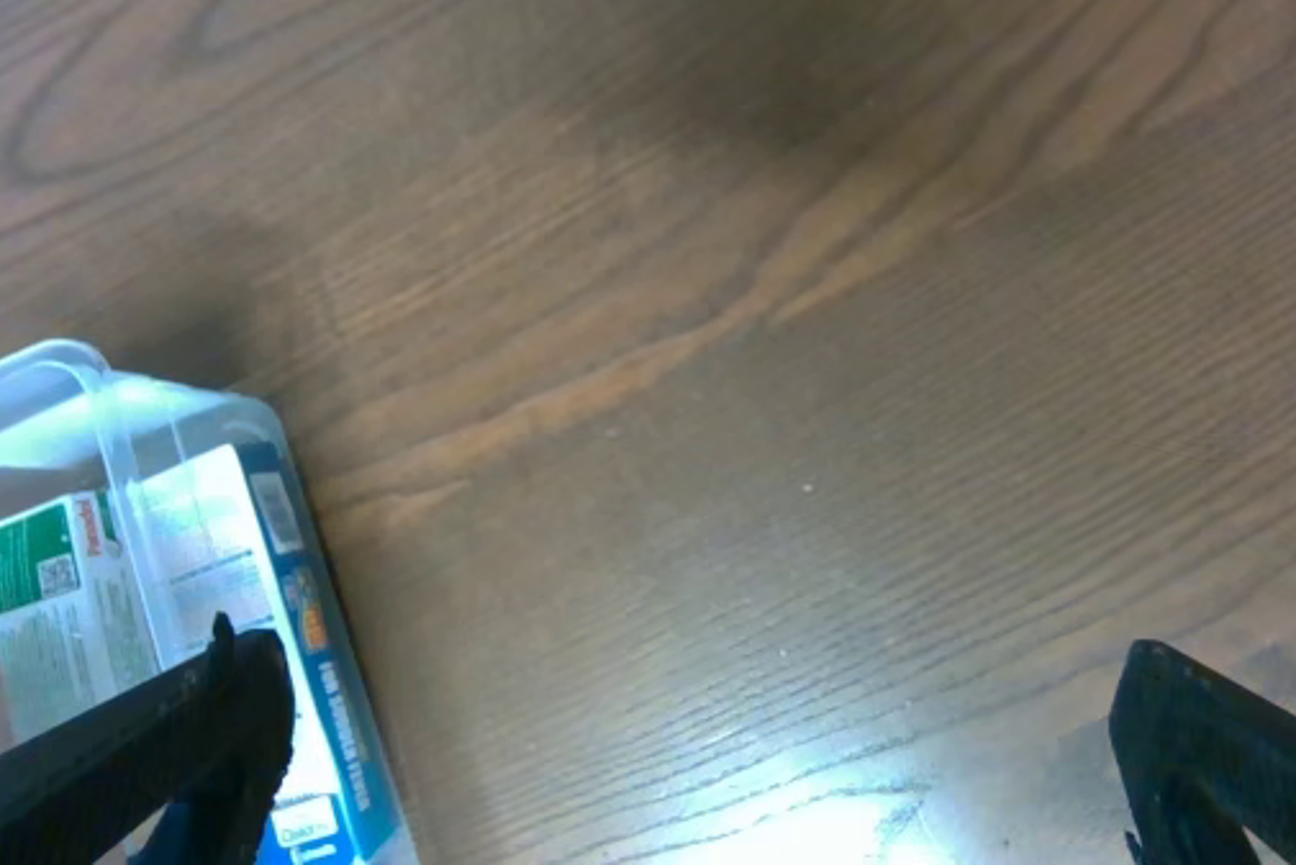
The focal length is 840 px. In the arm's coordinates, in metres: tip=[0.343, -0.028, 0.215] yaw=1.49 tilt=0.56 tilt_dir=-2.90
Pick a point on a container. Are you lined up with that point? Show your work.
Container: at (50, 427)
Going straight down, the gripper lands at: (820, 551)
Gap right in the image ≈ -0.326 m
Gap up in the image ≈ 0.047 m
Image right, in the arm's axes = (cos(yaw), sin(yaw)) = (cos(1.49), sin(1.49)) = (0.081, 0.997)
Image up, in the arm's axes = (-sin(yaw), cos(yaw)) = (-0.997, 0.081)
Move = gap right × image right + gap up × image up = -0.326 × (0.081, 0.997) + 0.047 × (-0.997, 0.081) = (-0.073, -0.321) m
New position = tip + move = (0.343, -0.028) + (-0.073, -0.321) = (0.270, -0.349) m
Distance to move = √((-0.073)² + (-0.321)²) = 0.329 m
Lined up (within 0.02 m)? 0.329 ≥ 0.02, so no
